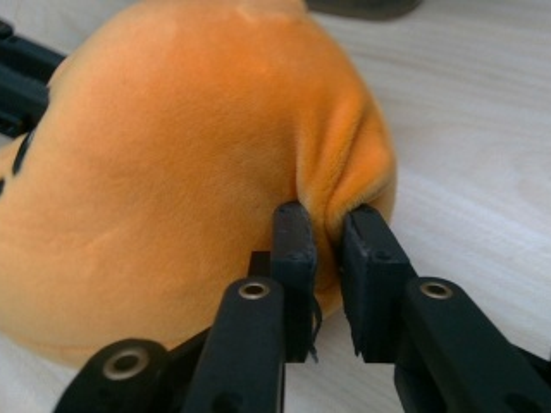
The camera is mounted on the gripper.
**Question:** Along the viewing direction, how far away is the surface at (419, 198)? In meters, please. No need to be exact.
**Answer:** It's about 0.16 m away.

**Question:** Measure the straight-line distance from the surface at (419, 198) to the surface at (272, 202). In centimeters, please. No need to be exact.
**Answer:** About 9 cm, straight-line.

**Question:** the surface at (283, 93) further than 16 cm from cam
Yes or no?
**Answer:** No

